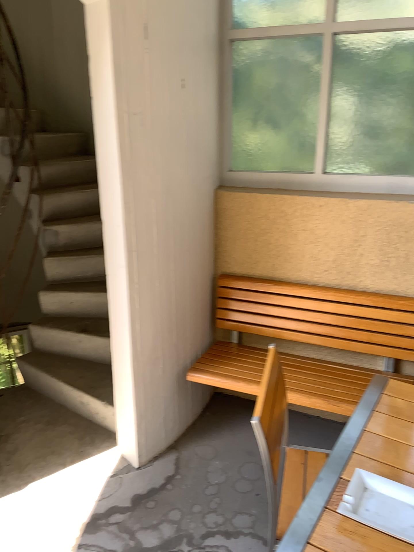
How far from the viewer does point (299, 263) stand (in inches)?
95.0

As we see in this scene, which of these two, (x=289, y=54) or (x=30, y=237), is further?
(x=30, y=237)

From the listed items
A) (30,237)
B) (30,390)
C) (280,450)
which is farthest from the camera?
(30,237)

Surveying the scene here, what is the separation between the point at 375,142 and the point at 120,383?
1.70m

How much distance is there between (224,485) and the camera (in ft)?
6.90

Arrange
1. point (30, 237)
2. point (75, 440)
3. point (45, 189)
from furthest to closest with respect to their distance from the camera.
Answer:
point (30, 237)
point (45, 189)
point (75, 440)

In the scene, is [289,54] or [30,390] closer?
[289,54]

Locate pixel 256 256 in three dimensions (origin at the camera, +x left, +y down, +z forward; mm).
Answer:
(-273, -72, 2490)

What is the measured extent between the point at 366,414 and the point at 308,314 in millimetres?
665

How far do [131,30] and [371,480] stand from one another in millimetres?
1665

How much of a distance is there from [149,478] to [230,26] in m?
2.23

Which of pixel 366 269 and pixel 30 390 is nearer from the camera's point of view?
pixel 366 269

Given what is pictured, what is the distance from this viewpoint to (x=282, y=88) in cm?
235

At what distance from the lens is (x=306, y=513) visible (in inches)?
42.8

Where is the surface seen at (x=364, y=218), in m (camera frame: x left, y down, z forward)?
(-0.76, -0.25, 2.21)

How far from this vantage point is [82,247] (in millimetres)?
3184

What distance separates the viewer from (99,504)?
6.56 ft

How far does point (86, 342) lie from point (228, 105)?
1.60 meters

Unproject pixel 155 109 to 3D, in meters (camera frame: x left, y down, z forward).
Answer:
(0.21, -0.65, 1.87)

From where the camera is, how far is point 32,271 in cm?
444

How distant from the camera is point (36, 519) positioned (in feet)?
6.32

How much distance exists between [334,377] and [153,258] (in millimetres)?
1034

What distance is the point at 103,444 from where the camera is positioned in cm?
237
